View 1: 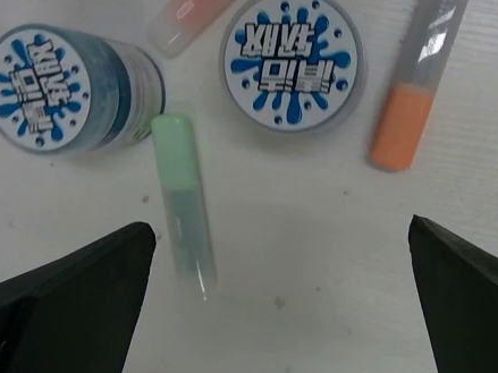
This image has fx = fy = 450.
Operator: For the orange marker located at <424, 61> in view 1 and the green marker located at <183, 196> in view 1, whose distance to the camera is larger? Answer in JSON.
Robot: {"value": "green marker"}
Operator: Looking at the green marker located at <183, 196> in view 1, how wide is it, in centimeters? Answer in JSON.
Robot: {"value_cm": 2.5}
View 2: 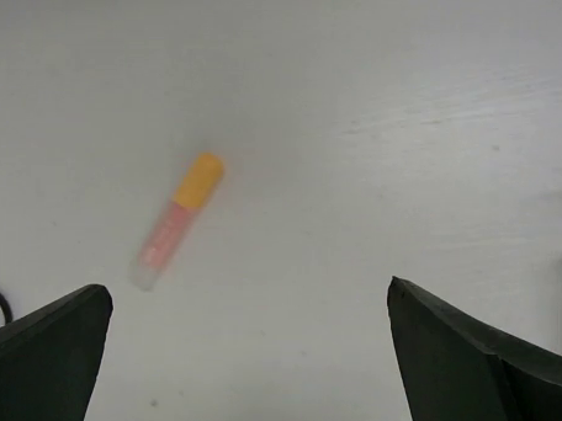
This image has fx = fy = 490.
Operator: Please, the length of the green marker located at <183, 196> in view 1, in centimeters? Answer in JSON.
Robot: {"value_cm": 10.3}
